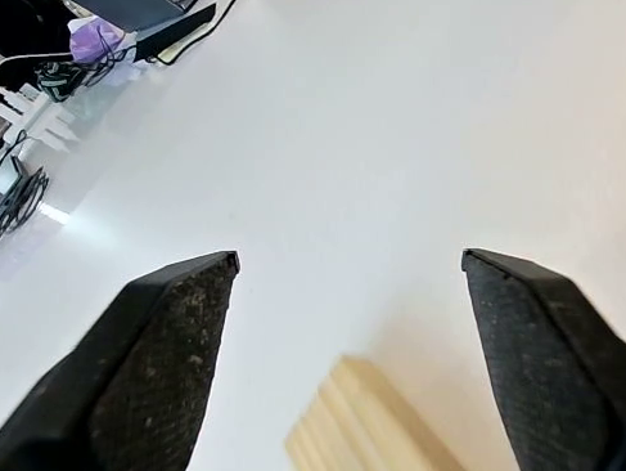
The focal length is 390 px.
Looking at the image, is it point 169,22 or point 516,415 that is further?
point 169,22

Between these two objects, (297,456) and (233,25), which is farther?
(233,25)

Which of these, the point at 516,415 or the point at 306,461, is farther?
the point at 306,461

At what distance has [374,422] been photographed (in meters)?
0.13

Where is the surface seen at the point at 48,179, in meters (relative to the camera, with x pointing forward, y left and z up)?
(0.678, 0.439, 0.093)

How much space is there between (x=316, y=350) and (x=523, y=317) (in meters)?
0.11

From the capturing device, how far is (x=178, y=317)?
7.2 cm

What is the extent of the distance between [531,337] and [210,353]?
64 millimetres

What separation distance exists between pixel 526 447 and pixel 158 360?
0.07 m

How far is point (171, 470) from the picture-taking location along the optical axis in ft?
0.22

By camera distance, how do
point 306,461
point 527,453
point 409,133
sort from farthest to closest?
point 409,133 → point 306,461 → point 527,453

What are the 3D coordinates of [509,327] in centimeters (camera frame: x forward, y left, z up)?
(7.3, -3.8, -1.8)

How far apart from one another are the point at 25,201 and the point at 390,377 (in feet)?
2.48

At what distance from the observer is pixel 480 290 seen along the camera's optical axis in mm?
88

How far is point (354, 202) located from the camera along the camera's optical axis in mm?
202

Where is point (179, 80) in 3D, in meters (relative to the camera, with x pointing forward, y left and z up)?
(0.540, 0.180, 0.210)

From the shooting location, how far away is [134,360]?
0.06 meters

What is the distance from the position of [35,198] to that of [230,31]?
0.42 meters

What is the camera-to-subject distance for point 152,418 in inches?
2.49

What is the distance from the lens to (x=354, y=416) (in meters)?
0.14

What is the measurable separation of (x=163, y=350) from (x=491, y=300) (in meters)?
0.07

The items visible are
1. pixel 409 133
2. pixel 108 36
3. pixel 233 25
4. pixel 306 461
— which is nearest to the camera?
pixel 306 461

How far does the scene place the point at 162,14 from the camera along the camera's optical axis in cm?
68.0
